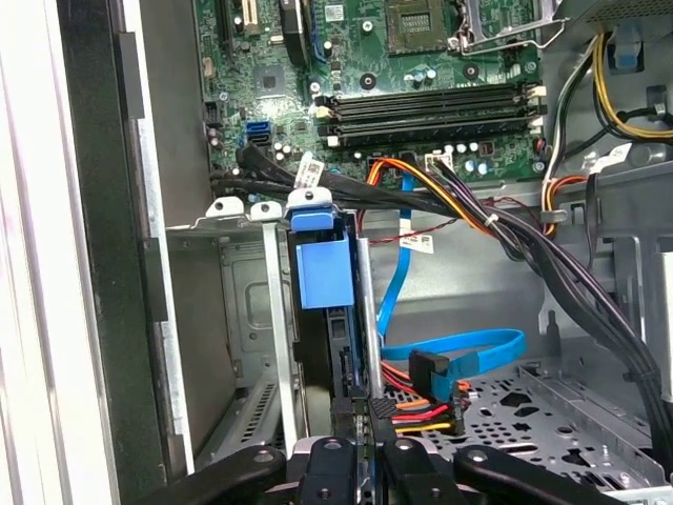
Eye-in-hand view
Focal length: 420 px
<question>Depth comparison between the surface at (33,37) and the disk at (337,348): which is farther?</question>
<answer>surface at (33,37)</answer>
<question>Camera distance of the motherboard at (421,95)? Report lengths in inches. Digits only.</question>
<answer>11.7</answer>
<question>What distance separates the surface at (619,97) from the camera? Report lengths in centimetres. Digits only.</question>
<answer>31.2</answer>
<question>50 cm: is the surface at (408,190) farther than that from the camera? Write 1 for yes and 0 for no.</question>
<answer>0</answer>
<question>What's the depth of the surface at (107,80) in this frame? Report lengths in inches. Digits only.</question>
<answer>5.8</answer>
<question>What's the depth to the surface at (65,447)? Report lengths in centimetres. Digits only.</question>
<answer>33.4</answer>
